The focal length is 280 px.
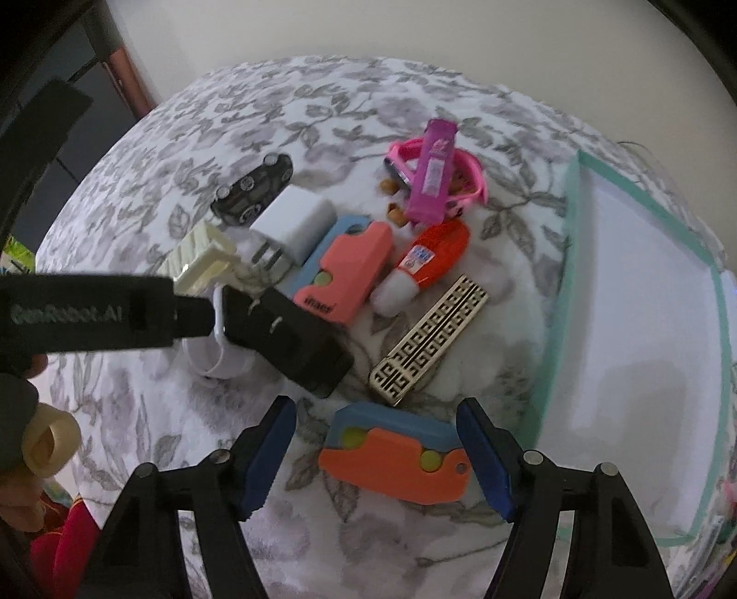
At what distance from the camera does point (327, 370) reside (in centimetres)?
12.7

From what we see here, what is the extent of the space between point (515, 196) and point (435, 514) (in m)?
0.230

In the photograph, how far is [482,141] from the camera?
0.216 m

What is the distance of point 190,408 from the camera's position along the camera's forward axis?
0.150m

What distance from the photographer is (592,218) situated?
177 millimetres

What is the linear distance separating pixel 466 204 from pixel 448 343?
0.081m

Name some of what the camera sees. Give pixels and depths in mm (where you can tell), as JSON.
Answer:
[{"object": "teal-rimmed white tray", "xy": [637, 330]}, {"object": "gold patterned bar", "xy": [431, 339], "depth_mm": 141}, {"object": "red glue tube", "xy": [426, 263], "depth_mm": 152}, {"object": "salmon toy", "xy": [348, 272], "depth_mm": 152}]

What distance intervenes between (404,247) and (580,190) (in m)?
0.186

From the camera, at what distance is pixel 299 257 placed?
166 millimetres

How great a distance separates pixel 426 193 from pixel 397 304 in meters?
0.062

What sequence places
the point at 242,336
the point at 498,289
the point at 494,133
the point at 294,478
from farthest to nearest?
the point at 494,133, the point at 498,289, the point at 294,478, the point at 242,336

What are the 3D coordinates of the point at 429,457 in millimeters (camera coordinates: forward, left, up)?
(117, -26, -60)

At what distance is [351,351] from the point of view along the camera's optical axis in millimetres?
157

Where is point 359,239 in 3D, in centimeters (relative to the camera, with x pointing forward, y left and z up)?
(15.9, 0.8, 4.9)

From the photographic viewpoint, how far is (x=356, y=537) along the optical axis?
12.1 centimetres

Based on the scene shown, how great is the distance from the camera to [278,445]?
8.8 cm

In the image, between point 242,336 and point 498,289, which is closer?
point 242,336

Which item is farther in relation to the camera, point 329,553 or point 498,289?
point 498,289
